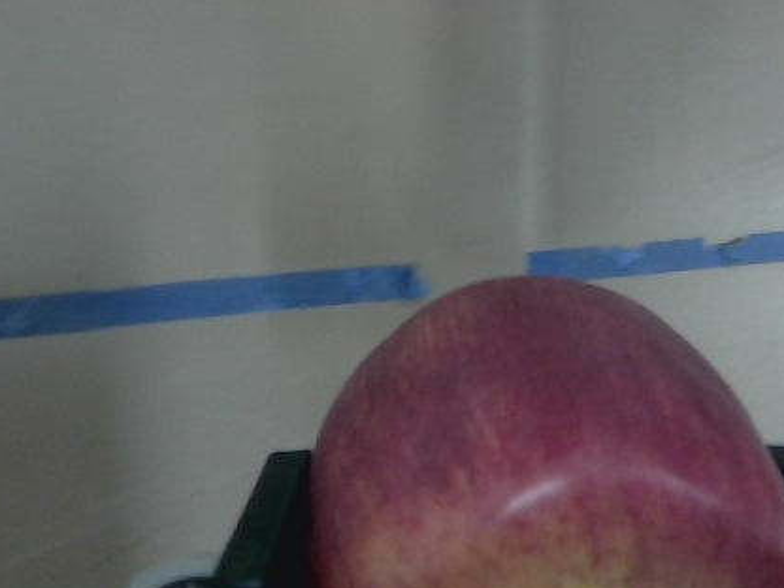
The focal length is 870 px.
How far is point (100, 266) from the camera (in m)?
0.218
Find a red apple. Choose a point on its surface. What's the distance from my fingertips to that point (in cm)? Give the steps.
Where the fingertips would meet: at (534, 479), depth ≈ 16.0 cm
Red apple: at (534, 453), depth ≈ 11.4 cm
Ahead = object depth − fingertip depth = 11.4 − 16.0 = -4.6 cm
Right of the fingertips ≈ -0.4 cm
Down from the fingertips ≈ -2.0 cm
Distance = √(ahead² + right² + down²) = √((-4.6)² + (-0.4)² + (-2.0)²) = 5.0 cm
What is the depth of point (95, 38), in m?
0.212
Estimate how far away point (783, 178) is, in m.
0.277
